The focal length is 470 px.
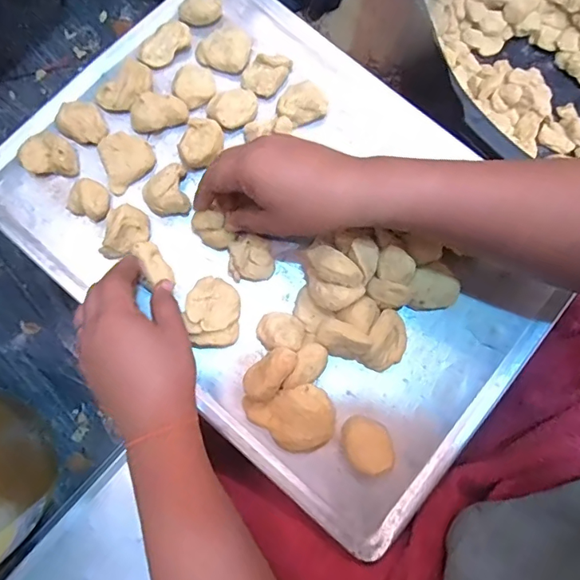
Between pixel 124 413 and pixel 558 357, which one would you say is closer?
pixel 124 413

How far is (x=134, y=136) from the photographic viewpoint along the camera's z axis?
1.322 feet

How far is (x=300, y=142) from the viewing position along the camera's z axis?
353 mm

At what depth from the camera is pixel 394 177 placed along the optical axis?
12.74 inches

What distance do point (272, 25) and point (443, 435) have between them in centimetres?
40.2

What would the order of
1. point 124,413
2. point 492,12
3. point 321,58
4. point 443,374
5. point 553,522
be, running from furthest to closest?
1. point 492,12
2. point 321,58
3. point 443,374
4. point 553,522
5. point 124,413

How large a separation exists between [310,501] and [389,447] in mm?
73

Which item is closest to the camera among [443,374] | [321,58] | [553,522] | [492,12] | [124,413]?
[124,413]

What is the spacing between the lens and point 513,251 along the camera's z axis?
0.329 metres

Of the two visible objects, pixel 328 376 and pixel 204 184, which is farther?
pixel 328 376

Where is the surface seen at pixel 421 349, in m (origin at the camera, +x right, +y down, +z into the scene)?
(0.109, 0.049, 0.397)

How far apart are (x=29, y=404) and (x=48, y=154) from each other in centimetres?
43.8

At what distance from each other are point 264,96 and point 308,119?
0.046 meters

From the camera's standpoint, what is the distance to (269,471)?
0.367m

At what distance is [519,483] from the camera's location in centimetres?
38.2

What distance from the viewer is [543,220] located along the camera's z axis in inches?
12.38

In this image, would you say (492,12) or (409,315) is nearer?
(409,315)

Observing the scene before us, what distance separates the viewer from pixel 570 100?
80.6cm

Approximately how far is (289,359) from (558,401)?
23.2 centimetres

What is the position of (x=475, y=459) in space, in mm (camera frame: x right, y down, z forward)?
(155, 142, 404)

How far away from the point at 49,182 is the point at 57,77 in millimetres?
480

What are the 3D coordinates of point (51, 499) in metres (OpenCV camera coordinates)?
(-0.330, 0.289, 0.642)

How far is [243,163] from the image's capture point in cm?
32.3
